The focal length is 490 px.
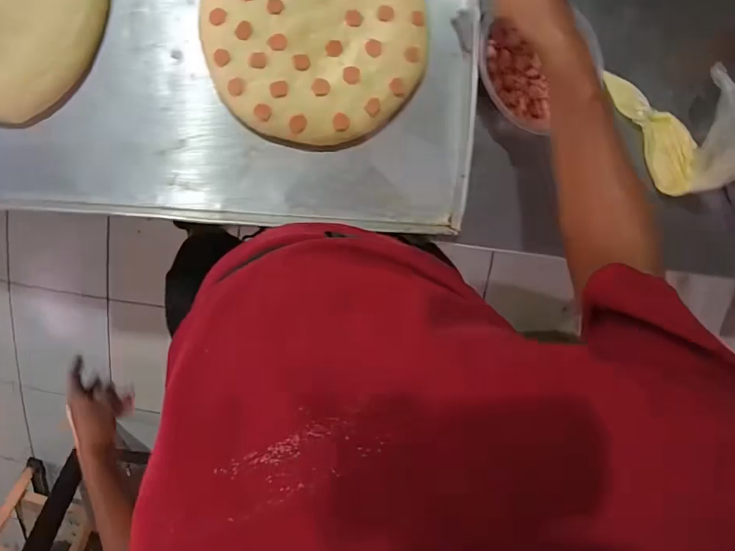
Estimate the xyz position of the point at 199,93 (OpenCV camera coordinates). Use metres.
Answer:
(-0.177, -0.192, 0.466)

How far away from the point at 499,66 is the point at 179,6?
36.8 centimetres

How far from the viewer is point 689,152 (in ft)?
1.87

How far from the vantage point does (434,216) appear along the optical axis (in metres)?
0.55

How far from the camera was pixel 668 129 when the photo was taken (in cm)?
56.3

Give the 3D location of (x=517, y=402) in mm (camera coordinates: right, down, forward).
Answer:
(68, 58, 206)

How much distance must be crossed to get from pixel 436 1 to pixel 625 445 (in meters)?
0.49

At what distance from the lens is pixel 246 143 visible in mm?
489

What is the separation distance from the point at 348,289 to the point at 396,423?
134 millimetres

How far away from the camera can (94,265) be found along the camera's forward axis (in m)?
1.30

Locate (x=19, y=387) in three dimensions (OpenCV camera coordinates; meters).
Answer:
(-1.234, 0.443, 1.384)

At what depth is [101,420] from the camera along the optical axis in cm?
55.1

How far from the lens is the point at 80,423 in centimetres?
53.1

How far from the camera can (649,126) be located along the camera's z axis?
22.19 inches

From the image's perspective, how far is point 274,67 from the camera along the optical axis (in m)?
0.44

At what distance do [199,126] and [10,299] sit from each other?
1.30 m
